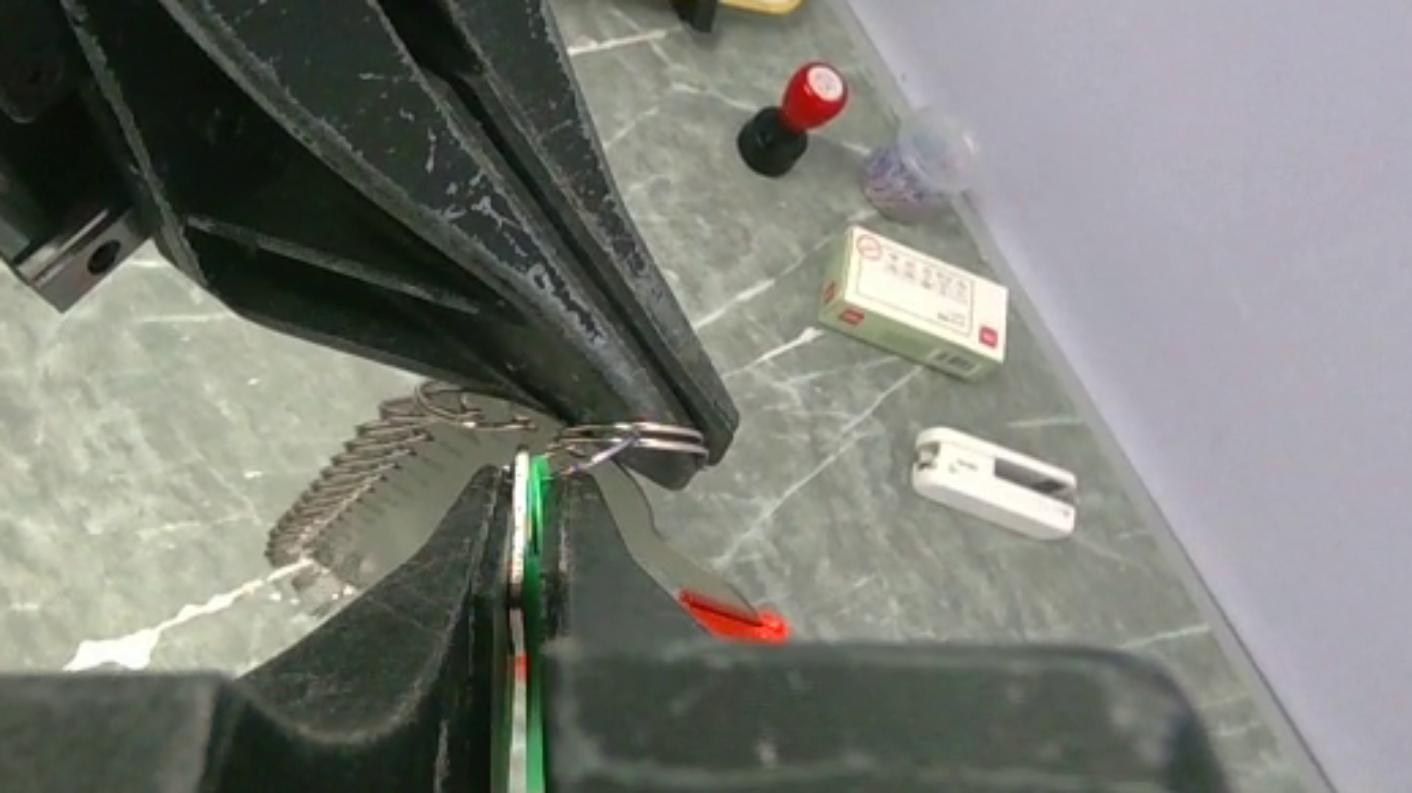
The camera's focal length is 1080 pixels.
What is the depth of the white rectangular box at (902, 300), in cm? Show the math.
Actual span ≈ 11.7 cm
Edge pixels: (829, 271), (1004, 340)
Span in pixels = √((1004 − 829)² + (340 − 271)²) = 188 px
Depth = focal length × actual span / span in pixels = 1080 × 11.7 / 188 = 67.2 cm
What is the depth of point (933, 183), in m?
0.677
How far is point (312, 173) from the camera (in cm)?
14.4
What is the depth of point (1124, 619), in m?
0.654
